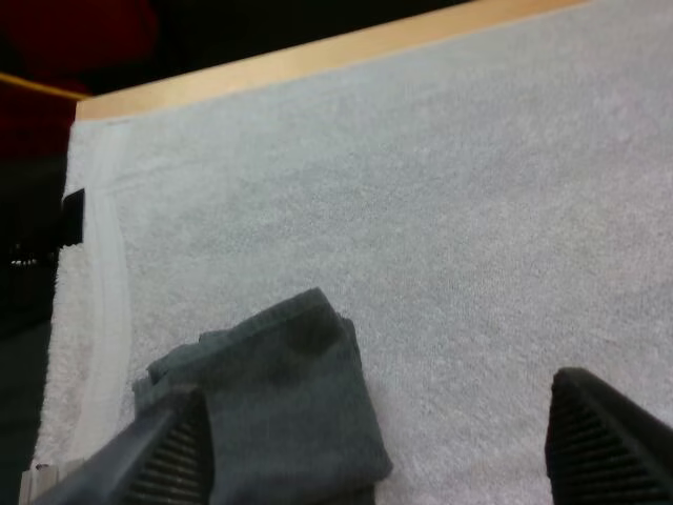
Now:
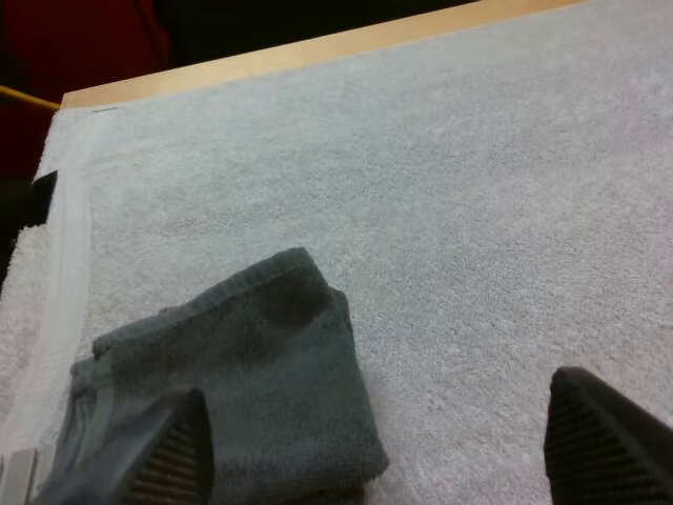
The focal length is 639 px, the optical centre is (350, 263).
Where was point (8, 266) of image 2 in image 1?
[55, 284]
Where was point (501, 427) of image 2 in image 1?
[477, 427]
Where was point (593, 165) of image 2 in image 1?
[557, 189]
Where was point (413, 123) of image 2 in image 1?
[402, 143]
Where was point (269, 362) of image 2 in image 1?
[296, 385]
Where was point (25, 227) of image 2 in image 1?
[64, 246]
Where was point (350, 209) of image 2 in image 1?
[351, 231]
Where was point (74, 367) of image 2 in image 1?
[134, 385]
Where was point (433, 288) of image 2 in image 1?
[423, 307]
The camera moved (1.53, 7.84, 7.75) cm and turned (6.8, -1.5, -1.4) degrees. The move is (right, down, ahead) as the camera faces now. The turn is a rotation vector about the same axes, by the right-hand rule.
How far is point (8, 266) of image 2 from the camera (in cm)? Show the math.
In image 1: (55, 284)
Lens distortion: small
Without the rotation = (55, 284) rotated by (-6.8, 1.5, 1.4) degrees = (71, 353)
Shift in y = 353 - 266 = 87 px
Pixels from centre = 353 - 263 = 90 px
Depth = (focal length · move down - pixels from centre · move ahead) / shift = (639 · 7.84 - 90 · 7.75) / 87 = (5009.76 - 697.5) / 87 = 4312.26 / 87 = 49.6 cm
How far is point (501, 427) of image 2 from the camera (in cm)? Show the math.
In image 1: (477, 427)
Lens distortion: small
Without the rotation = (477, 427) rotated by (-6.8, 1.5, 1.4) degrees = (495, 515)
Shift in y = 515 - 427 = 88 px
Pixels from centre = 515 - 263 = 252 px
Depth = (focal length · move down - pixels from centre · move ahead) / shift = (639 · 7.84 - 252 · 7.75) / 88 = (5009.76 - 1953) / 88 = 3056.76 / 88 = 34.7 cm
